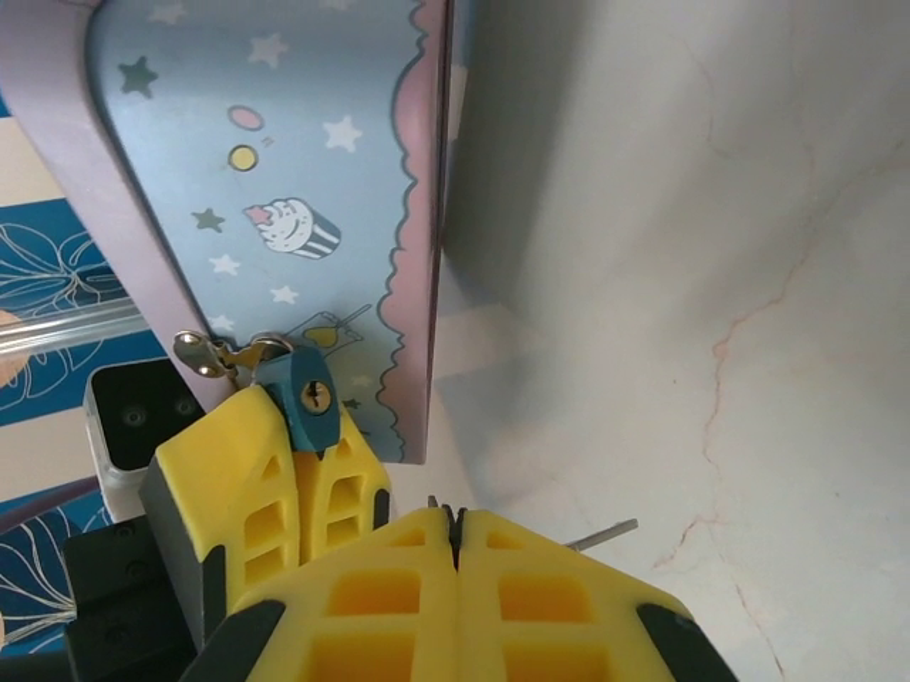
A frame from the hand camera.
- Which word wrongly describes where the padlock at (306, 399) is relative to the key at (605, 534), left or right?
- right
- False or true: from the camera, it is false that the padlock at (306, 399) is right of the key at (605, 534)?
- true
- Taking image rows numbered from the top, is the row of the padlock at (306, 399) minus the row of the key at (605, 534) negative or positive?
- negative
